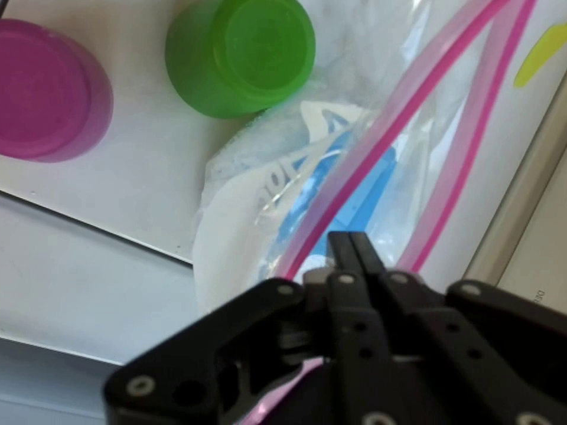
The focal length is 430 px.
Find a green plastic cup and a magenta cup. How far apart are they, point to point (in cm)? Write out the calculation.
Green plastic cup: at (240, 42), depth: about 20.6 cm
Magenta cup: at (25, 84), depth: about 18.0 cm
Gap in the image plane: about 9.2 cm
Depth gap = 20.6 - 18.0 = 2.6 cm
Distance = sqrt(gap in the image plane^2 + depth gap^2) = sqrt(9.2^2 + 2.6^2) = 9.6 cm
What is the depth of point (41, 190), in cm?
26.8
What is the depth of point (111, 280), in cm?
29.8
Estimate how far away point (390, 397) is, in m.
0.074
